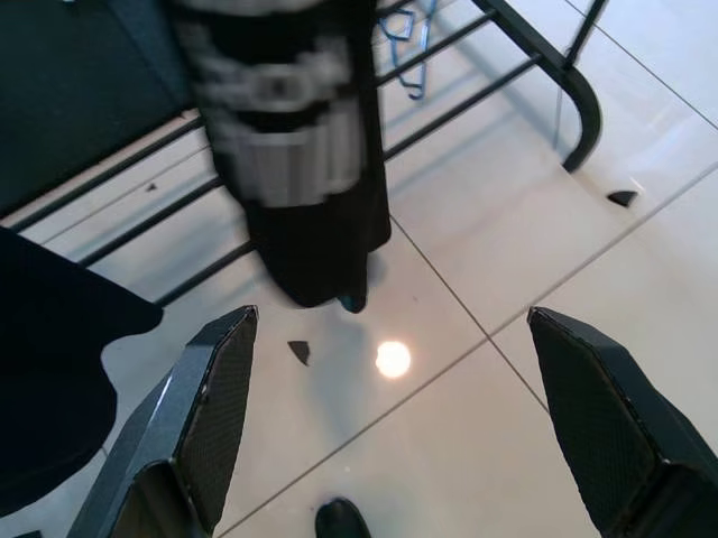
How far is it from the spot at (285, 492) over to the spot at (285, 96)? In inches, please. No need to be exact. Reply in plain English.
About 23 in apart.

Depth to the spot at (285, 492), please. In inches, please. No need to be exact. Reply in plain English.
Its depth is about 25 in.

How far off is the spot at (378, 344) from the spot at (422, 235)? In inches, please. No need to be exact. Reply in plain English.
The distance is about 8 in.

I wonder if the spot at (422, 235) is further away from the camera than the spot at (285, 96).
yes

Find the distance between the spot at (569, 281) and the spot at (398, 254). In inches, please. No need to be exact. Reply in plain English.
My estimate is 10 in.

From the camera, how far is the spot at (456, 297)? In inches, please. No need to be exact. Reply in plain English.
Around 27 in.

